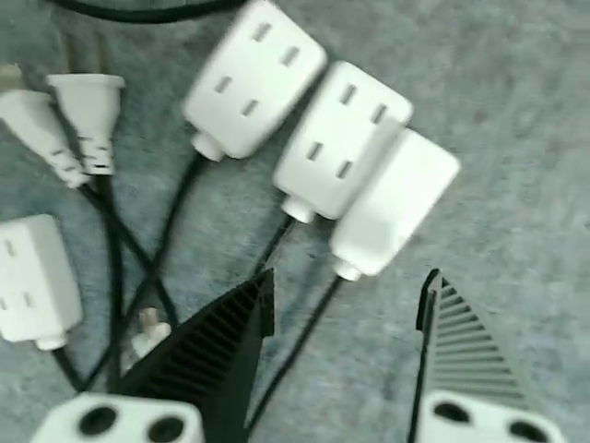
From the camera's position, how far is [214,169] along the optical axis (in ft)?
0.563

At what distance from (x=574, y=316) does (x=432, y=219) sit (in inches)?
2.57

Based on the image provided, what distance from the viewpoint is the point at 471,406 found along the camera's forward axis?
0.244 feet

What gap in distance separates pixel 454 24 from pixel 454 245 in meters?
0.080

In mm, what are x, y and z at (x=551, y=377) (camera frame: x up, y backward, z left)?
(-64, -167, -105)

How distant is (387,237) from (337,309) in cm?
5.3

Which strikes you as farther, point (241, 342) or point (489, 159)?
point (489, 159)

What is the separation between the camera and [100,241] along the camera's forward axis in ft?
0.597

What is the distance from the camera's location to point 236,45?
0.464ft

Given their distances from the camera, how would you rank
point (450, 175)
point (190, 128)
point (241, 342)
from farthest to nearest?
point (190, 128), point (450, 175), point (241, 342)

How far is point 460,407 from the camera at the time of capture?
7.5 centimetres

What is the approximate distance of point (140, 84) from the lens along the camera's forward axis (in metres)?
0.168

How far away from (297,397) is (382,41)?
14.7 centimetres

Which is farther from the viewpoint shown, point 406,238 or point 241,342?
point 406,238

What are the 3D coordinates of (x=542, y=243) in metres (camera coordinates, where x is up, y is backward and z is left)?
(-0.010, -0.157, -0.095)

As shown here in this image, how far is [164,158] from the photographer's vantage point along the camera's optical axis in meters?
0.172

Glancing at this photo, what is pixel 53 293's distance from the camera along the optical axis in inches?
6.67

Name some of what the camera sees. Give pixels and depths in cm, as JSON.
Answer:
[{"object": "grey worktop", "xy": [535, 93], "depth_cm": 14.6}]
